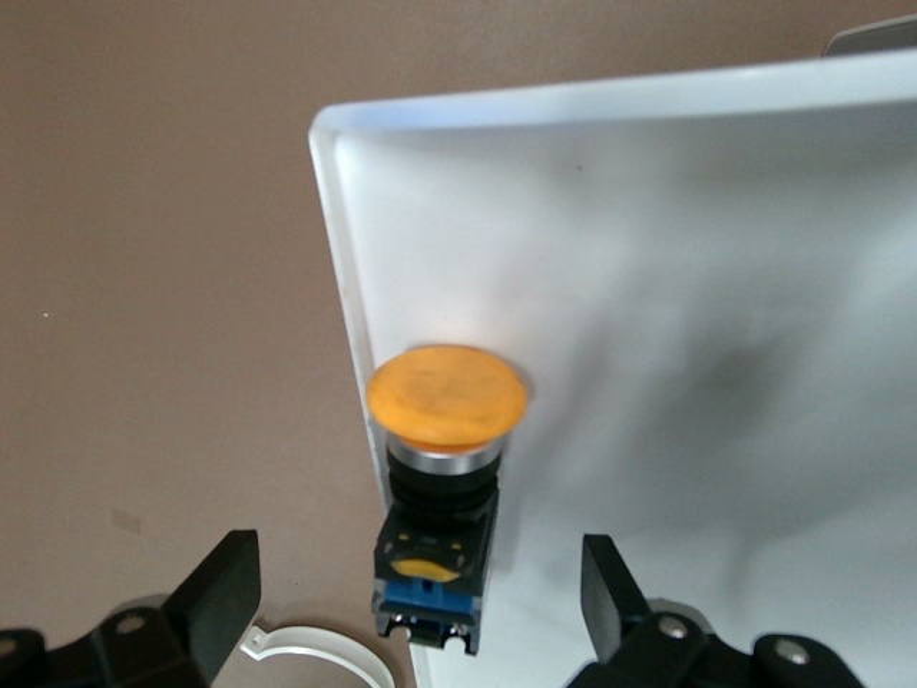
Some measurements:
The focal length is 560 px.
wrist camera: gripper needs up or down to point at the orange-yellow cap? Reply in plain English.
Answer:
Shift up, then it points at the orange-yellow cap.
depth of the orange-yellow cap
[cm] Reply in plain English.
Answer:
13.7 cm or so.
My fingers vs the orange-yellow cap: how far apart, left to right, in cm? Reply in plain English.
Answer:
Looks like 0.6 cm to the right.
